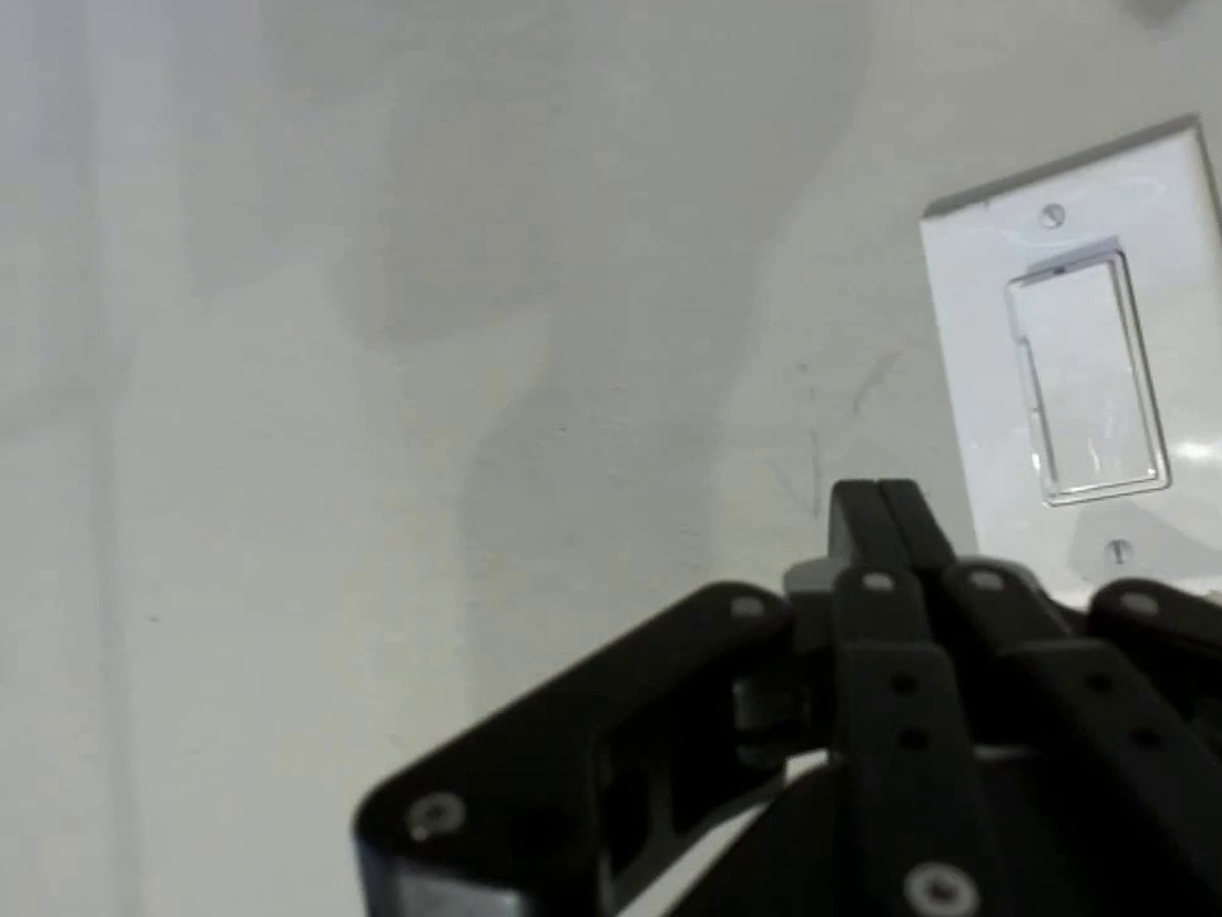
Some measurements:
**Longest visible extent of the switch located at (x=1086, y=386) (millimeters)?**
approx. 66mm

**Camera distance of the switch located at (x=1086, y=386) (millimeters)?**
approx. 261mm

